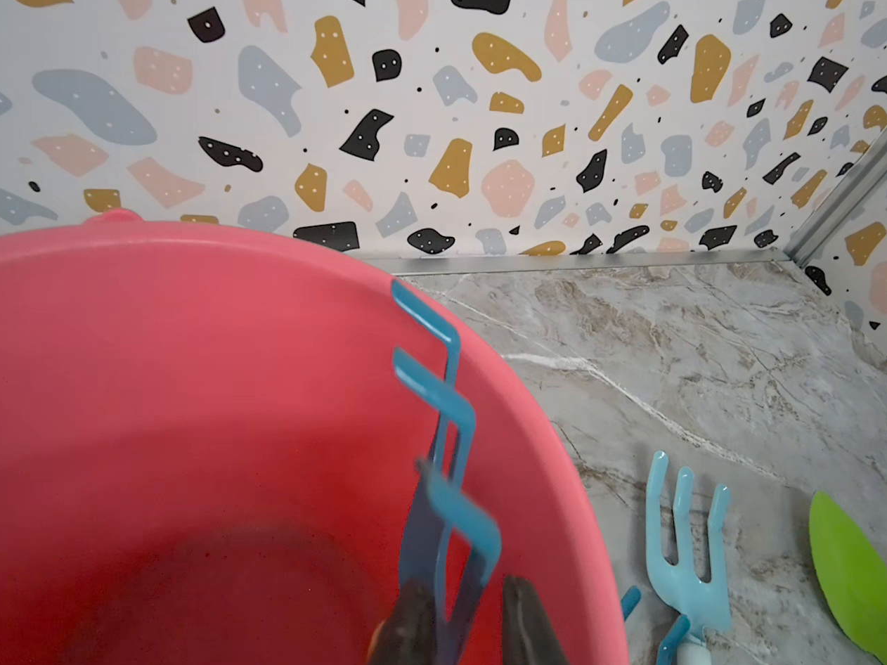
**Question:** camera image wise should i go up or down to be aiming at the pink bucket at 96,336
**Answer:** Up

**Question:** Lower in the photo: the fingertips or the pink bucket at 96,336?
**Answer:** The fingertips

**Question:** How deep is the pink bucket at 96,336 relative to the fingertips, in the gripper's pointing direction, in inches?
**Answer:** 2.7 inches

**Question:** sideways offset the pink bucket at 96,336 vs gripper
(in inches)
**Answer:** Left by 4.6 inches

